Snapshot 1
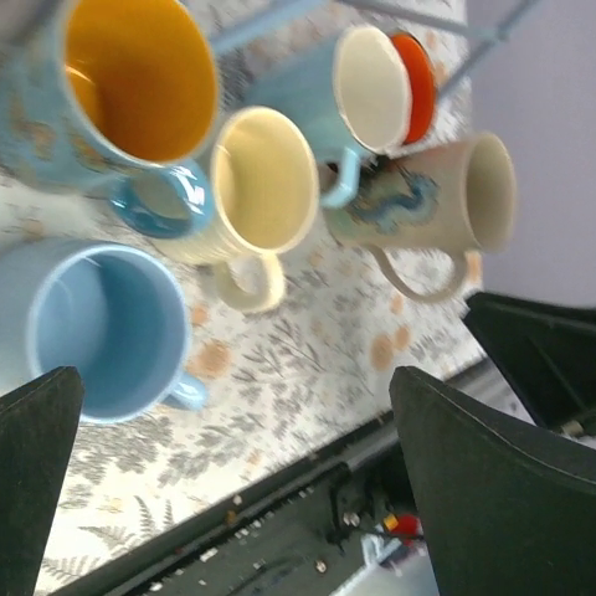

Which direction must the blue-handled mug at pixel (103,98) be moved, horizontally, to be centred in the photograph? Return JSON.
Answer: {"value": "right"}
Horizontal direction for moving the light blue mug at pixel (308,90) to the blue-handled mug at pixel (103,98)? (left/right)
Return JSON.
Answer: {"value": "left"}
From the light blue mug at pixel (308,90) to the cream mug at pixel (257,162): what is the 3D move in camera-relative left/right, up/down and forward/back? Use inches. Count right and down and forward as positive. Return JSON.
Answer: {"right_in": -1.3, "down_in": 1.5, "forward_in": 1.6}
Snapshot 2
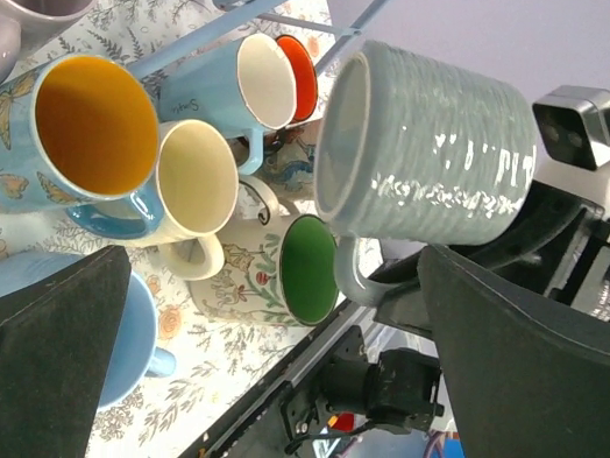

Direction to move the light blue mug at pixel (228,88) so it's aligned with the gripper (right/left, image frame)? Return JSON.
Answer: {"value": "right"}
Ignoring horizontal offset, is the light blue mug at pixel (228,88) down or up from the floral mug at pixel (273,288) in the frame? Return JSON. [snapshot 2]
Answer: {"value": "up"}
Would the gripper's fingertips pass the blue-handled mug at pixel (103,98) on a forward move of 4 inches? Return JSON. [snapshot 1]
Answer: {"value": false}
